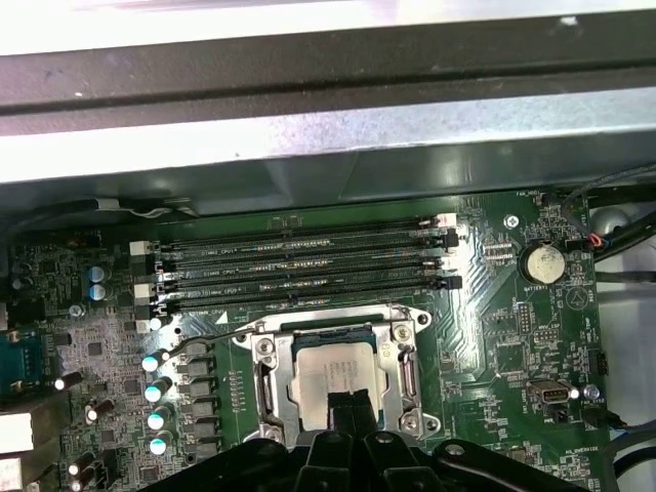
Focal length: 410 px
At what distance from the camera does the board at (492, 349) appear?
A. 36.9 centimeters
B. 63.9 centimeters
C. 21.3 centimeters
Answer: C. 21.3 centimeters
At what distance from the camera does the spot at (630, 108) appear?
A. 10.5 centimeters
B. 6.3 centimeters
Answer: B. 6.3 centimeters
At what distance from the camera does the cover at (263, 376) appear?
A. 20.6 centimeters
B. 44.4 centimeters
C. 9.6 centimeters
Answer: A. 20.6 centimeters
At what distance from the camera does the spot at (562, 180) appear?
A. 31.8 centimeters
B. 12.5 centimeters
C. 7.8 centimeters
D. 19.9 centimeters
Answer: D. 19.9 centimeters
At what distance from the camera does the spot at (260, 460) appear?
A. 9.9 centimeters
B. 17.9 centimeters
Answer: A. 9.9 centimeters
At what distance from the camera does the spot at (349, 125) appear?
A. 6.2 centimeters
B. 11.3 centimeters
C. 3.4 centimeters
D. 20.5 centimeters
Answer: A. 6.2 centimeters
